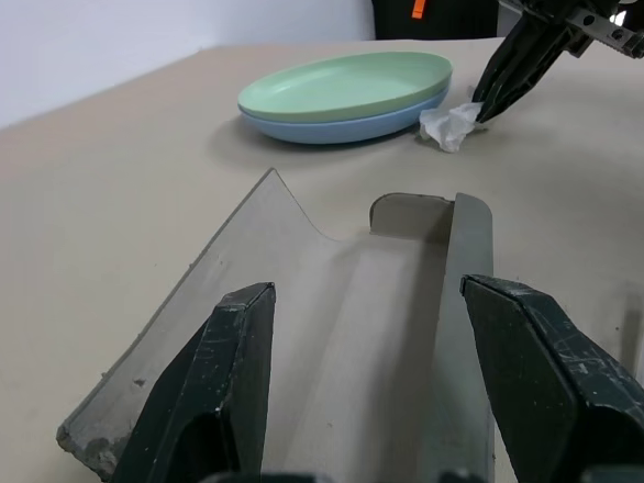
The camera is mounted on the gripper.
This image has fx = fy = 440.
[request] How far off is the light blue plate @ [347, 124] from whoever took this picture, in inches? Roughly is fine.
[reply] 13
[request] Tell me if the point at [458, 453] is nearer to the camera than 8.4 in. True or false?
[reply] true
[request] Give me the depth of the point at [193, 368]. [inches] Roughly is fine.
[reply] 3
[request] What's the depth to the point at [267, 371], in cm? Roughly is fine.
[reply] 9
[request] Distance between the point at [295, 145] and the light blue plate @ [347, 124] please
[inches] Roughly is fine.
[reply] 2
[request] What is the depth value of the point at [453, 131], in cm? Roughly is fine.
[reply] 31
